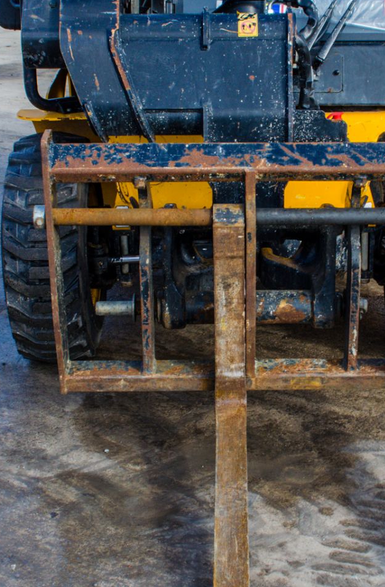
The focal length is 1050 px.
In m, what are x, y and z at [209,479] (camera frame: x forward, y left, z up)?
(3.56, -0.06, -0.62)

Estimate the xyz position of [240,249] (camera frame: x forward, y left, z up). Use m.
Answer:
(3.26, -0.15, 0.14)

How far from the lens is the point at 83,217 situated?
11.0 feet

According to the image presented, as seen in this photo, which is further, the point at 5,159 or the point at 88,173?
the point at 5,159

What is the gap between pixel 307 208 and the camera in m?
3.40

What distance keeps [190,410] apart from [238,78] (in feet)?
4.31

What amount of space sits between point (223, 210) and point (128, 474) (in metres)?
0.98

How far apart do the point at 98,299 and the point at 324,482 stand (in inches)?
49.4

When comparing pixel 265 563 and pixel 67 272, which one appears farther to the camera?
pixel 67 272

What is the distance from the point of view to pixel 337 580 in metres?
3.05

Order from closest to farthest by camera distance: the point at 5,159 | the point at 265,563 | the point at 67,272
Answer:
the point at 265,563 → the point at 67,272 → the point at 5,159

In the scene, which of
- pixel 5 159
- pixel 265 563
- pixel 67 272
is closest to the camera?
pixel 265 563

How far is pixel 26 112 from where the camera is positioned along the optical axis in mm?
4180

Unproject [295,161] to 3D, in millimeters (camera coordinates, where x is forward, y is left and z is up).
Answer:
(3199, -318, 405)

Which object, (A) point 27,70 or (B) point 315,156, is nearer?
(B) point 315,156

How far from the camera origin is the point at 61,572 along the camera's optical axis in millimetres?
3120

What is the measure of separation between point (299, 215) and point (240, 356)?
496 mm

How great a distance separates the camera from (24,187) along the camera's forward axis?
3.88 m

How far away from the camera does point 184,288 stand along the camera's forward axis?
3.72m

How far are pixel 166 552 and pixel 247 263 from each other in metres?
0.90

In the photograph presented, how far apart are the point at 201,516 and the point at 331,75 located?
67.1 inches

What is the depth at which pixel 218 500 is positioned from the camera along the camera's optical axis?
3.11 m

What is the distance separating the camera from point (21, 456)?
3.74m
